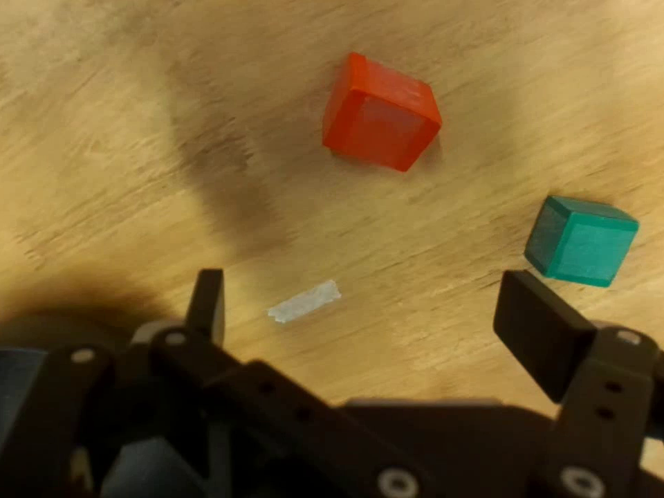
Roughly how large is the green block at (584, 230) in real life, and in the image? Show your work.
Physical size ≈ 4.0 cm
Opposite edges: (564, 281), (596, 202)
Apparent size = √((596 − 564)² + (281 − 202)²) = 85 px
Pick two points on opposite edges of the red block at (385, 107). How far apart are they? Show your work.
Physical size ≈ 4.1 cm
Opposite edges: (362, 162), (401, 73)
Apparent size = √((401 − 362)² + (162 − 73)²) = 97 px
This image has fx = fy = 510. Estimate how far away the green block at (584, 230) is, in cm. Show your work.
Distance = focal length × physical size ÷ apparent size = 510 × 4.0 ÷ 85 = 24.0 cm
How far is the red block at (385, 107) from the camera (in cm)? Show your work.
Distance = focal length × physical size ÷ apparent size = 510 × 4.1 ÷ 97 = 21.6 cm
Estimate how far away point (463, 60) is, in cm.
22.4
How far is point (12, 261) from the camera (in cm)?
27.5
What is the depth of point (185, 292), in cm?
28.0
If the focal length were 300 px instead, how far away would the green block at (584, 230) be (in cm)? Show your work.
Distance = focal length × physical size ÷ apparent size = 300 × 4.0 ÷ 85 = 14.1 cm
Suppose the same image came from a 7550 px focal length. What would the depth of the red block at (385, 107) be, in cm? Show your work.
Distance = focal length × physical size ÷ apparent size = 7550 × 4.1 ÷ 97 = 319.1 cm
